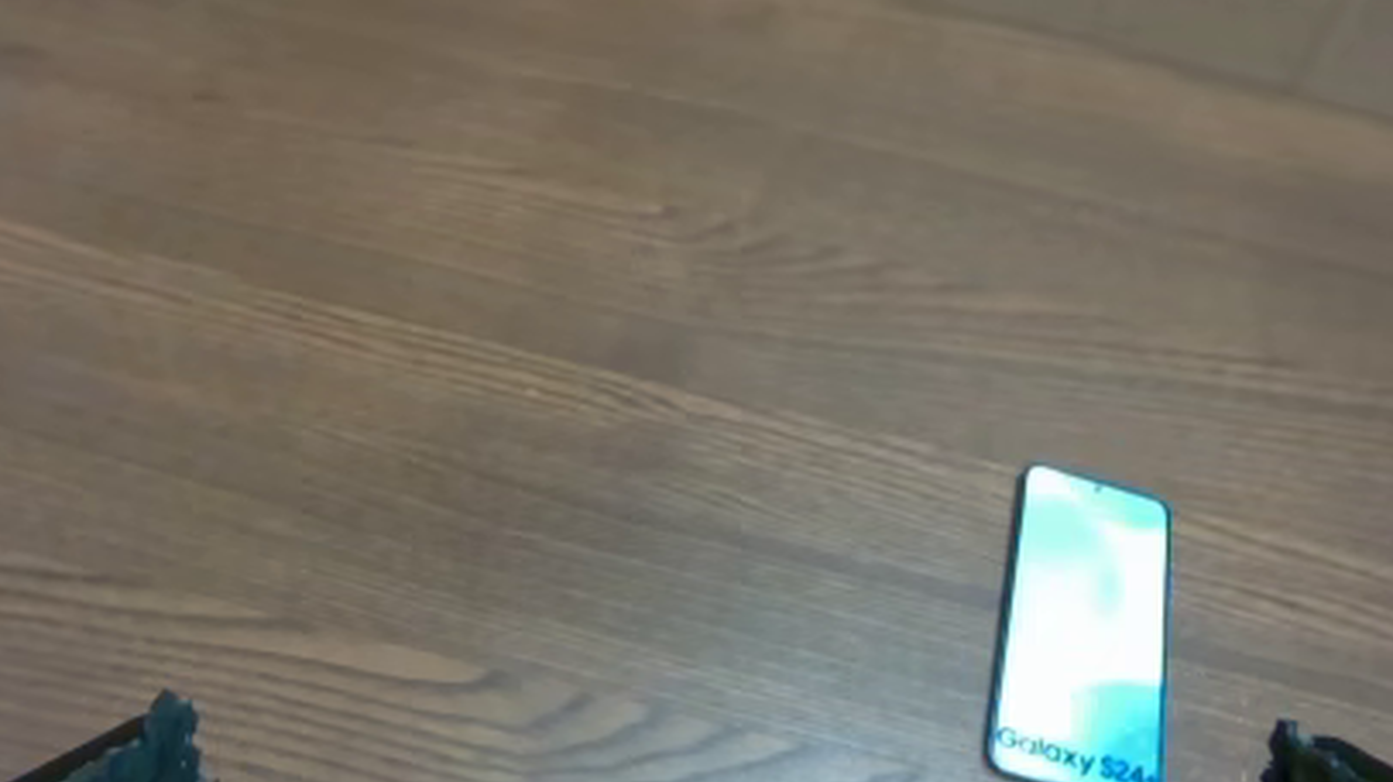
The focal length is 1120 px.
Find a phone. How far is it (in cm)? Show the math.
Location: (1079, 680)
Edges: (1004, 628), (1164, 649)
Apparent span = sqrt((1164 - 1004)**2 + (649 - 628)**2) = 161 px
Real span ~ 7.6 cm
Depth = focal length * real span / apparent span = 1120 * 7.6 / 161 = 52.9 cm
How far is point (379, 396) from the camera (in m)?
0.53
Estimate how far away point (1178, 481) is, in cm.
57.7
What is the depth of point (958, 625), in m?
0.51
